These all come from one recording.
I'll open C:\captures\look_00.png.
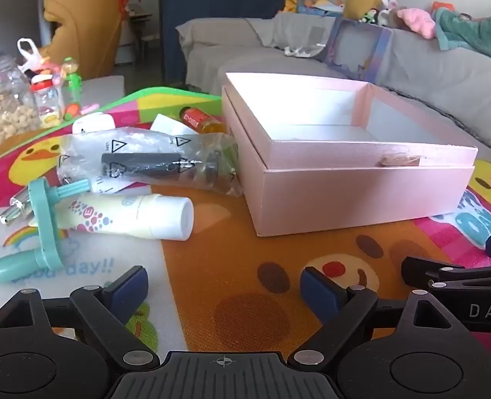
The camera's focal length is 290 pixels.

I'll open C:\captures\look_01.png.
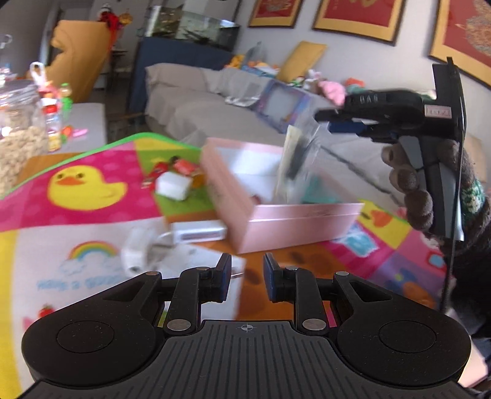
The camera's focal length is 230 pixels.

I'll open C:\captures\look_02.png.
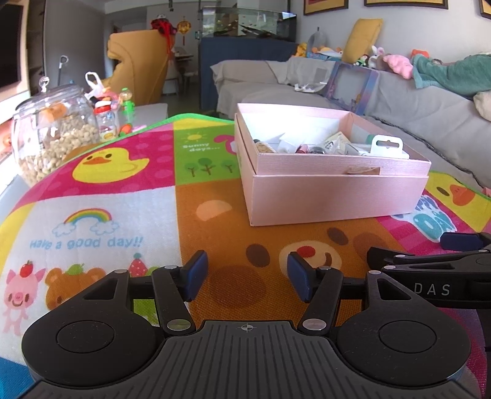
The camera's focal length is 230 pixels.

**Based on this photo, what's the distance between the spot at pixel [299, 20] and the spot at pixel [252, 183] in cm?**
About 253cm

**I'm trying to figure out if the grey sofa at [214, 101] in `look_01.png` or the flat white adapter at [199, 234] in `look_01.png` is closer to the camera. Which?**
The flat white adapter

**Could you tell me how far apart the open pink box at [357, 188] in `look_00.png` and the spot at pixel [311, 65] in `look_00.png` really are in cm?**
About 121cm

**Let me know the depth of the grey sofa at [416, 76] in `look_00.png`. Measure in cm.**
About 90cm

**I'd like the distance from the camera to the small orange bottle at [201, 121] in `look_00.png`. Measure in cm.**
About 29cm

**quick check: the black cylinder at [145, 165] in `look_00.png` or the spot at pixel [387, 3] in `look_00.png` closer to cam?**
The black cylinder at [145, 165] in `look_00.png`

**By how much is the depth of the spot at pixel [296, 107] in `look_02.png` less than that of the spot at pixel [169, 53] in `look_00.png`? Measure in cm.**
160cm

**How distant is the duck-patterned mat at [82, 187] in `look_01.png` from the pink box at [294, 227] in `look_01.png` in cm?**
About 30cm

